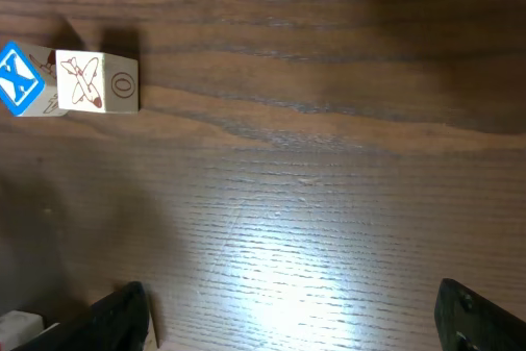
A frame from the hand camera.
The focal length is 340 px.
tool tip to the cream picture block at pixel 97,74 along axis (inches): 4.2
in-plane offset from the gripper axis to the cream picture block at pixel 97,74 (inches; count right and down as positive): [-3.8, -2.0]
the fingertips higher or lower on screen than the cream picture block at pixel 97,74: lower
